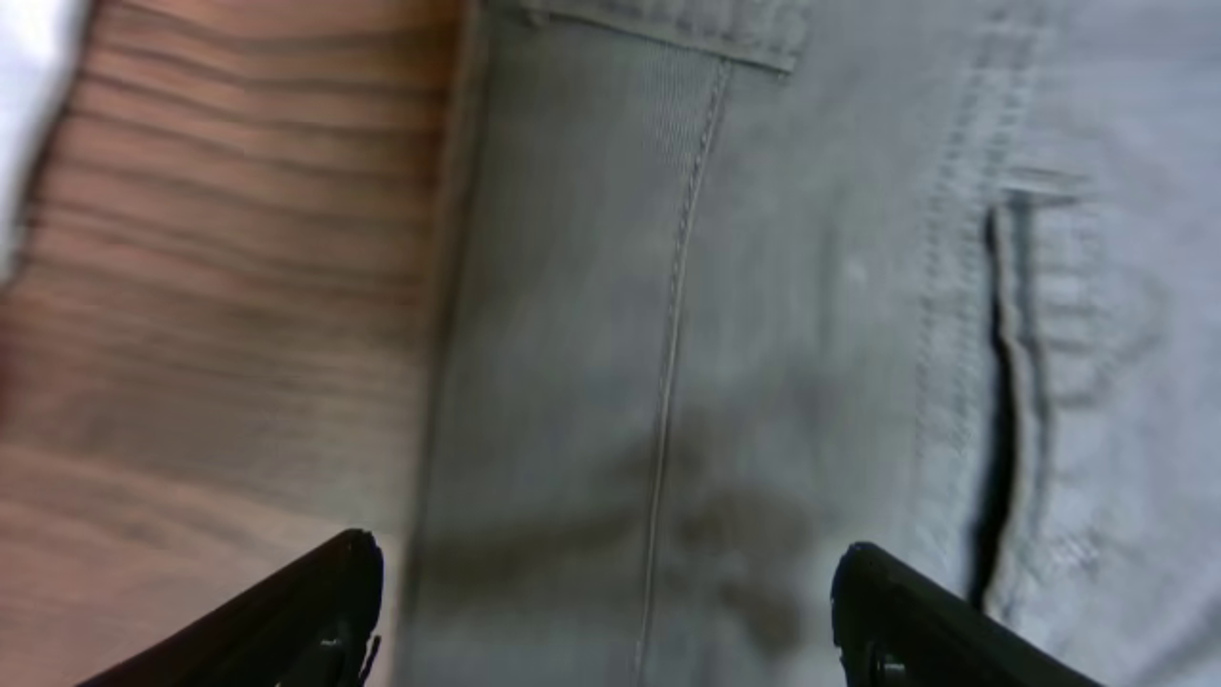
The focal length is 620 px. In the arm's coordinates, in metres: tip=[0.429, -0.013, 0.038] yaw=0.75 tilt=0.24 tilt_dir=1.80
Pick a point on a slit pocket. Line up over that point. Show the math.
Slit pocket: pixel (1002, 382)
Spot straight below the gripper: (584, 445)
Offset right in the image ≈ 0.098 m
Offset up in the image ≈ 0.013 m
Image right, in the arm's axes = (cos(yaw), sin(yaw)) = (cos(0.75), sin(0.75)) = (0.732, 0.682)
Image up, in the arm's axes = (-sin(yaw), cos(yaw)) = (-0.682, 0.732)
Move = offset right × image right + offset up × image up = 0.098 × (0.732, 0.682) + 0.013 × (-0.682, 0.732) = (0.063, 0.076) m
Target = tip + move = (0.429, -0.013) + (0.063, 0.076) = (0.492, 0.063) m
Distance to move = √(0.063² + 0.076²) = 0.099 m
Lined up to begin with (within 0.02 m)? 0.099 ≥ 0.02, so no
